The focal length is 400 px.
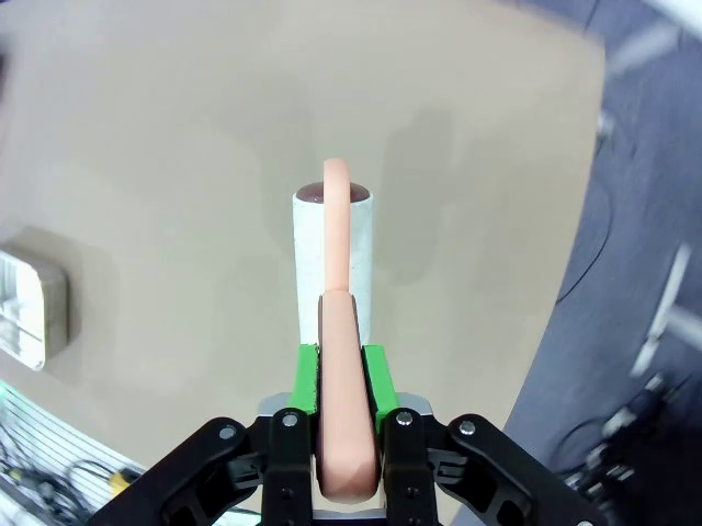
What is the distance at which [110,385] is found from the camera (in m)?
0.410

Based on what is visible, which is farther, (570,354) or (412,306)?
(570,354)

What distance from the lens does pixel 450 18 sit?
30.4 centimetres

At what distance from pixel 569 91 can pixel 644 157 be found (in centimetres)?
113.3

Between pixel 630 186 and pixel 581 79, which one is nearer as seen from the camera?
pixel 581 79

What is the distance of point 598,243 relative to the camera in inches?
45.16

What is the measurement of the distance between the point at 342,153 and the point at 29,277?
43.6cm

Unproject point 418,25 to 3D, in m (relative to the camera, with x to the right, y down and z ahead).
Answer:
(0.060, -0.222, 0.309)

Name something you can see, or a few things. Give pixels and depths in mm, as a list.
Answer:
- lint roller (325, 246): 186 mm

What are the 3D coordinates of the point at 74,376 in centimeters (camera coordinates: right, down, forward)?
(-36.1, 13.7, 41.5)

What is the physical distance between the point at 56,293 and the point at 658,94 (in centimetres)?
170.8

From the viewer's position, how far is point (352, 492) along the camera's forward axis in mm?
99

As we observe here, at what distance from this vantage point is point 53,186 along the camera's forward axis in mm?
372

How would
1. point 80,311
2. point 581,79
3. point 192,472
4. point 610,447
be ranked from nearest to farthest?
point 192,472 → point 581,79 → point 80,311 → point 610,447

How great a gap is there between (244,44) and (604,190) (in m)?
1.224

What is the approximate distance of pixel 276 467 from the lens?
0.085 m

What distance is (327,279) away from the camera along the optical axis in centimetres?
18.5

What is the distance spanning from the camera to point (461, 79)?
31.6 centimetres
